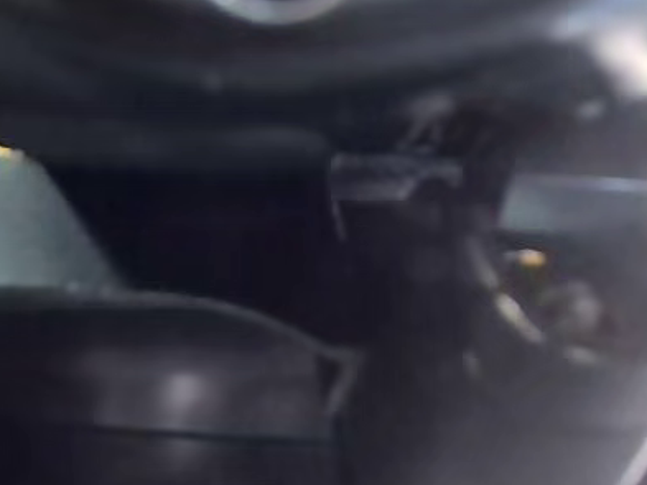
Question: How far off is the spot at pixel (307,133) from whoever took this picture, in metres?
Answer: 0.053

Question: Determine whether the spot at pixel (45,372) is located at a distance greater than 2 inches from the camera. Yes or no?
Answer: Yes

